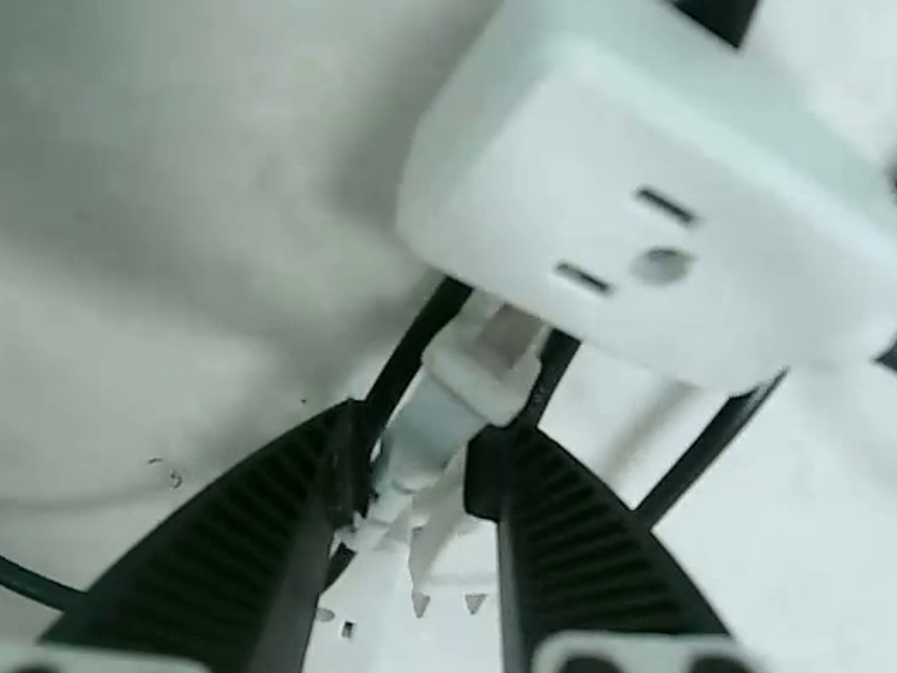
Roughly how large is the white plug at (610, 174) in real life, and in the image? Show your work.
Actual size ≈ 5.8 cm
Edges: (456, 72), (877, 353)
Size in the image = sqrt((877 - 456)^2 + (353 - 72)^2) = 506 px
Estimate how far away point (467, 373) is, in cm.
11.5
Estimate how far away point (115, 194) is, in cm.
11.0
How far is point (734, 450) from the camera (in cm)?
14.6
